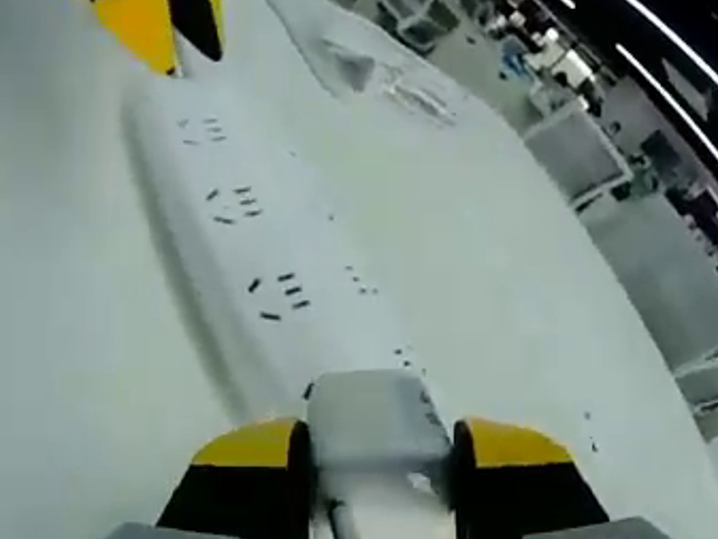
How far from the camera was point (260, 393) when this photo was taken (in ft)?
0.58

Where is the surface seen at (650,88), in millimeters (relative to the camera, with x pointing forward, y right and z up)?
(3876, 3175, 1924)

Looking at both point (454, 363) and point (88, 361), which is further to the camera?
point (454, 363)

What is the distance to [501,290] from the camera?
38.9cm

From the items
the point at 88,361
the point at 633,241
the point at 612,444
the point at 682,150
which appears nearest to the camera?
the point at 88,361

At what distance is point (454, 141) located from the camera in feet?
1.88

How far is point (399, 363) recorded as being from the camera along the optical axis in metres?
0.20

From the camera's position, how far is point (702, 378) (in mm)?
1217

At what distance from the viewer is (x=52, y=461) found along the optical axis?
0.355ft

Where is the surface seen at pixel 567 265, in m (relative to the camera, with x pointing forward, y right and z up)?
(0.600, 0.298, 0.002)

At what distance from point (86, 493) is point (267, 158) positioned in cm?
17.3

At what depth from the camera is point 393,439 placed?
106mm

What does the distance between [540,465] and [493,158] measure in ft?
2.12

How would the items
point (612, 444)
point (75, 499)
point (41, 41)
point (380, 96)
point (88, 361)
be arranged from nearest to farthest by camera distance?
1. point (75, 499)
2. point (88, 361)
3. point (41, 41)
4. point (612, 444)
5. point (380, 96)

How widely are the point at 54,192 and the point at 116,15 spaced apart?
8.2 centimetres

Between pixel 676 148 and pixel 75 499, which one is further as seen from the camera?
pixel 676 148

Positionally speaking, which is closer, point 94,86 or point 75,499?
point 75,499

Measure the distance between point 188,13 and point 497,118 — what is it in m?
0.90

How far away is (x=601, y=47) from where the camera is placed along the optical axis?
13.275ft

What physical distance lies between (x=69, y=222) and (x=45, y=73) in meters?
0.10

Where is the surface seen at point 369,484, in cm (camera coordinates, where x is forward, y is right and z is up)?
(10.0, 0.2, -5.2)

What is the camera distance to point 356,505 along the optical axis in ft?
0.33

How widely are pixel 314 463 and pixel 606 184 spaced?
1898 millimetres
